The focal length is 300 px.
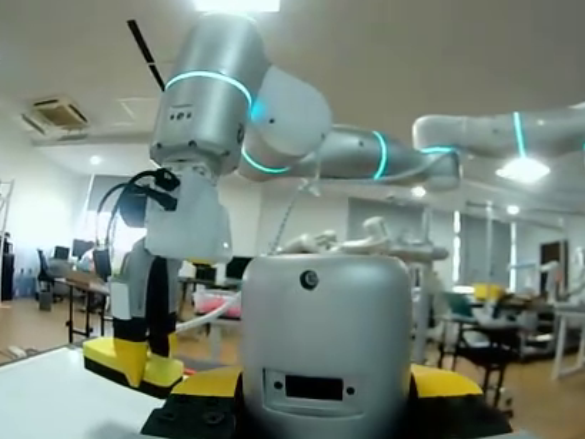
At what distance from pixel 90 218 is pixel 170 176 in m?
5.649

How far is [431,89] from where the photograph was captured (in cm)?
232.7

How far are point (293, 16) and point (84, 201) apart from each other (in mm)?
5146

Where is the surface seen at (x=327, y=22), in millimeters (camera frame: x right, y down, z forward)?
(197, -1403, 1801)

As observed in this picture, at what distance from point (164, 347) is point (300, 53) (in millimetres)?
2406

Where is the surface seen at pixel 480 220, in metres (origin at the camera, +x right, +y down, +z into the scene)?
(3.322, -0.029, 4.654)

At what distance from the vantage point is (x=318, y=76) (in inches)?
97.06

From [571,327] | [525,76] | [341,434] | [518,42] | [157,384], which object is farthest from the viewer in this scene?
[571,327]

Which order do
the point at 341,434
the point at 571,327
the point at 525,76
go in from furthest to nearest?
the point at 571,327, the point at 525,76, the point at 341,434

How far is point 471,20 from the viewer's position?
56.81 inches

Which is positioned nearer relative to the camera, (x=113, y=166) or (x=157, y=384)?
(x=157, y=384)

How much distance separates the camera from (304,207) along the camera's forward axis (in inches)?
205.02

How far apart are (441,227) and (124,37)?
5387mm

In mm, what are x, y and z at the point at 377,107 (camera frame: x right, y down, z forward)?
(820, -1137, 2804)

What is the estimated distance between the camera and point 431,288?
1932 mm

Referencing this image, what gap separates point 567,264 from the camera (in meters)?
3.764

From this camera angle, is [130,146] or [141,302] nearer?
[141,302]

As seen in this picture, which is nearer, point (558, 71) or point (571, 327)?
point (558, 71)

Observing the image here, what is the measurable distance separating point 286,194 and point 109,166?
10.642 ft

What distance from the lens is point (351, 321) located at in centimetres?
7.1

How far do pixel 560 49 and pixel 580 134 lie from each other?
6.646ft

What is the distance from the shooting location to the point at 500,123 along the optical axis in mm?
470

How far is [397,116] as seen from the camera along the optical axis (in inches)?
114.26
